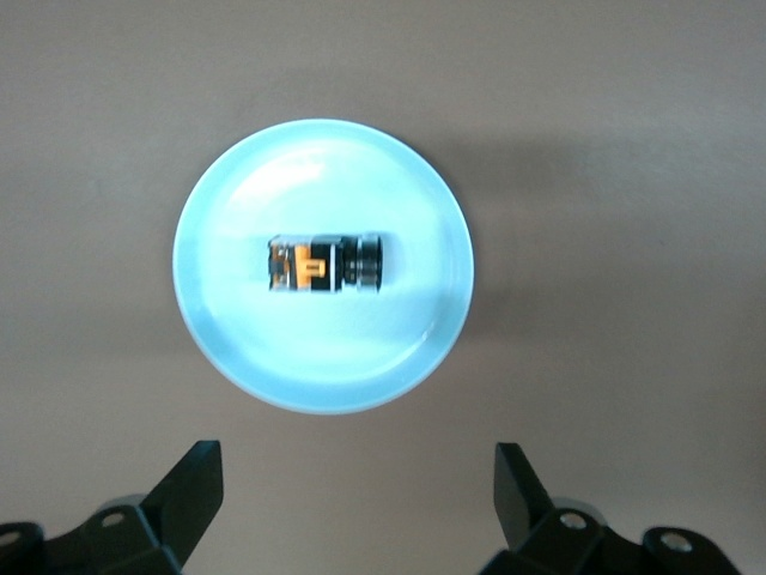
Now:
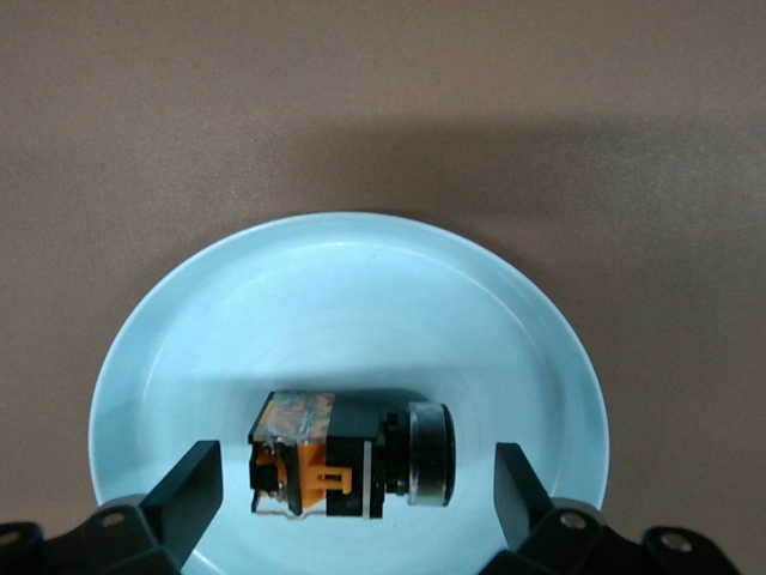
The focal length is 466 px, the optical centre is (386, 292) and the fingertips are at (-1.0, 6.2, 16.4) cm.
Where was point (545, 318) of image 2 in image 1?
[441, 194]
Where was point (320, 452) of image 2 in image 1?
[307, 252]
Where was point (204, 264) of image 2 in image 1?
[238, 153]
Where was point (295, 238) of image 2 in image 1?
[292, 137]
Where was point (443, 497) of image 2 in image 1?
[375, 282]
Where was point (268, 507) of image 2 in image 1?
[278, 286]
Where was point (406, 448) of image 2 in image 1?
[355, 255]
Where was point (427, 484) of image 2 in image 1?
[367, 274]
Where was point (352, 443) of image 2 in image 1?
[325, 247]
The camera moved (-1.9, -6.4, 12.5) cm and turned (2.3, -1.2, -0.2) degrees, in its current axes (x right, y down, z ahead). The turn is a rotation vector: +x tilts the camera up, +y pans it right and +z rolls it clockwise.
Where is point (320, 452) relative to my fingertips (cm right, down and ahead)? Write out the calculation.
Same point in image 1: (307, 252)
Lens distortion: small
With the camera's turn undone = (307, 252) rotated by (-2.3, 1.2, 0.2) degrees = (317, 271)
Parallax in y = 271 - 452 = -181 px
Pixels from centre = 271 - 292 = -21 px
Depth = (focal length × move down - pixels from centre × move ahead) / parallax = (466 × (-6.4) - (-21) × 12.5) / (-181) = (-2982.4 - (-262.5)) / (-181) = -2719.9 / (-181) = 15.0 cm
Right of the camera = (x - centre x) × depth / focal length = (320 - 386) × 15.0 / 466 = -2.1 cm
Down from the camera = (y - centre y) × depth / focal length = (452 - 292) × 15.0 / 466 = 5.2 cm
From the fingertips = (right, down, depth) - fingertips = (-2.1, 5.2, 15.0) - (-1.0, 6.2, 16.4) = (-1.1, -1.0, -1.4) cm
Between the fingers? maybe
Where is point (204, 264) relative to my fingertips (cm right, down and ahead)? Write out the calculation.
Same point in image 1: (238, 153)
Lens distortion: small
With the camera's turn undone = (238, 153) rotated by (-2.3, 1.2, 0.2) degrees = (251, 173)
Parallax in y = 173 - 264 = -91 px
Pixels from centre = 173 - 292 = -119 px
Depth = (focal length × move down - pixels from centre × move ahead) / parallax = (466 × (-6.4) - (-119) × 12.5) / (-91) = (-2982.4 - (-1487.5)) / (-91) = -1494.9 / (-91) = 16.4 cm
Right of the camera = (x - centre x) × depth / focal length = (204 - 386) × 16.4 / 466 = -6.4 cm
Down from the camera = (y - centre y) × depth / focal length = (264 - 292) × 16.4 / 466 = -1.0 cm
From the fingertips = (right, down, depth) - fingertips = (-6.4, -1.0, 16.4) - (-1.0, 6.2, 16.4) = (-5.4, -7.2, 0.0) cm
Between the fingers? no
